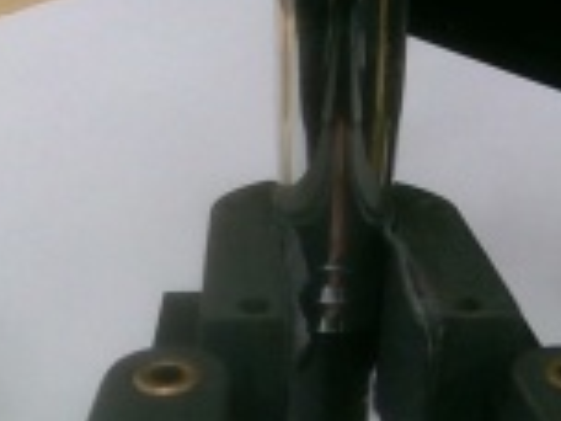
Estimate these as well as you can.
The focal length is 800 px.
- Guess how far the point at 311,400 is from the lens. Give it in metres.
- 0.09 m
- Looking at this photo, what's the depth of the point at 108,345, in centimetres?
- 31 cm
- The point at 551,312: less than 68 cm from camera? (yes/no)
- Yes
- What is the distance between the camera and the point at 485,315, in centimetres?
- 7 cm
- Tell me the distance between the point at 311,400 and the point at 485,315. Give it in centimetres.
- 3 cm
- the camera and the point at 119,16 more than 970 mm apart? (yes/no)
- No
